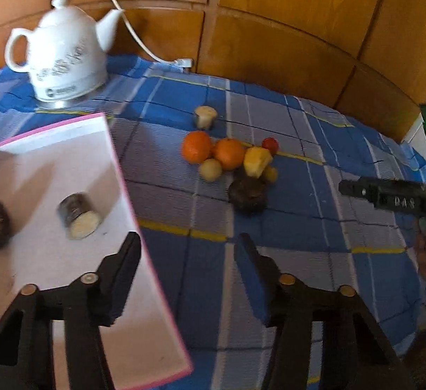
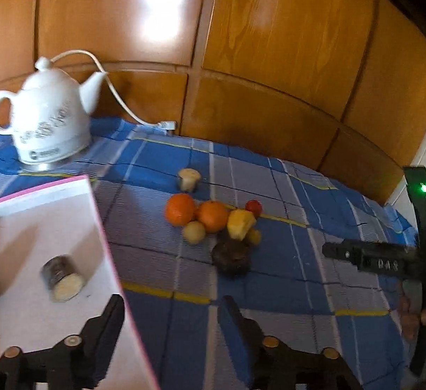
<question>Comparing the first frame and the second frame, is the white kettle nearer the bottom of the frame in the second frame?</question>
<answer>Yes</answer>
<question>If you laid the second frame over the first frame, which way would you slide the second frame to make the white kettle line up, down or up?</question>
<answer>Up</answer>
